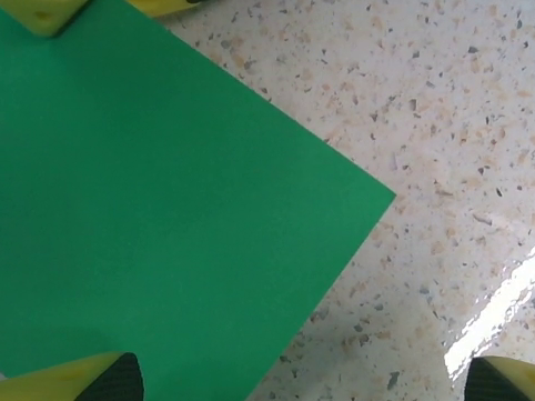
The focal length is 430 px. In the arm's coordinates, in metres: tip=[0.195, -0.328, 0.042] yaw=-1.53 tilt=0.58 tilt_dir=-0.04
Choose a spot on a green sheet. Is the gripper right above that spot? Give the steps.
Green sheet: pixel (135, 207)
Spot straight below the gripper: (298, 346)
Gap right in the picture ≈ -0.039 m
Gap up in the picture ≈ 0.038 m
Picture right, in the arm's axes = (cos(yaw), sin(yaw)) = (cos(-1.53), sin(-1.53)) = (0.041, -0.999)
Picture up, in the arm's axes = (-sin(yaw), cos(yaw)) = (0.999, 0.041)
Move = gap right × picture right + gap up × picture up = -0.039 × (0.041, -0.999) + 0.038 × (0.999, 0.041) = (0.036, 0.041) m
Goal = tip + move = (0.195, -0.328) + (0.036, 0.041) = (0.231, -0.287) m
Length of the move = √(0.036² + 0.041²) = 0.055 m
Lined up (within 0.02 m)? 0.055 ≥ 0.02, so no
